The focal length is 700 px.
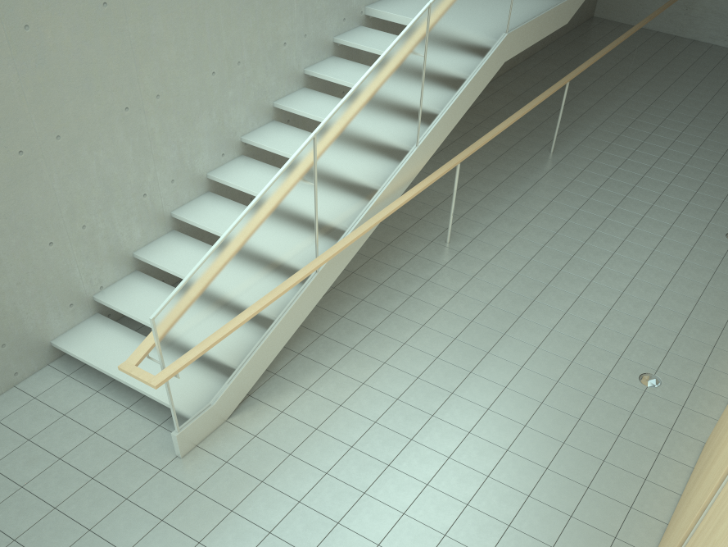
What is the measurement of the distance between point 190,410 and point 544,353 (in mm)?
3038

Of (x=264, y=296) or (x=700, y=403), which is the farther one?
(x=700, y=403)

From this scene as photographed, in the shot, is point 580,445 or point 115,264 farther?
point 115,264

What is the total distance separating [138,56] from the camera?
5796 mm

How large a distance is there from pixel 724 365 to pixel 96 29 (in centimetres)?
546

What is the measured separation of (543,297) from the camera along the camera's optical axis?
677cm

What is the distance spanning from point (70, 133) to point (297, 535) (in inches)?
127

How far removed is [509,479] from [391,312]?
214 cm

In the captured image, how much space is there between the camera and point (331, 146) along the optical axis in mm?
5410

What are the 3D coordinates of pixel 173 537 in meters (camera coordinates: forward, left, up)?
(4.26, 1.25, -1.65)

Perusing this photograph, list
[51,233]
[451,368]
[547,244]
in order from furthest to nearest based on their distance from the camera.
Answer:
[547,244] > [451,368] > [51,233]

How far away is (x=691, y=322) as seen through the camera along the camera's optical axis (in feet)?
21.4

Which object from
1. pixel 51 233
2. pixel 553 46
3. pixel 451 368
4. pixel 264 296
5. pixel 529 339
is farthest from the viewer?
pixel 553 46

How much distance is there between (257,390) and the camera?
5.50 m

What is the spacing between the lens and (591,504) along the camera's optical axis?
15.1ft

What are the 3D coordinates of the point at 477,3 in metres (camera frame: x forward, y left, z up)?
(6.68, -0.94, 2.12)

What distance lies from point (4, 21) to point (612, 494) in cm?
489

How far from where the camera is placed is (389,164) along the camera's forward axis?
622cm

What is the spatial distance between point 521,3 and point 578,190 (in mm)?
2146

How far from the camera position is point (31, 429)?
5048 millimetres

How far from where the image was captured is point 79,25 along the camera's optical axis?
17.5 feet

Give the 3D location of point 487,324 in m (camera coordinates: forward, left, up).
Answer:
(6.37, -1.11, -0.44)

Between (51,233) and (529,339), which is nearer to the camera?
(51,233)
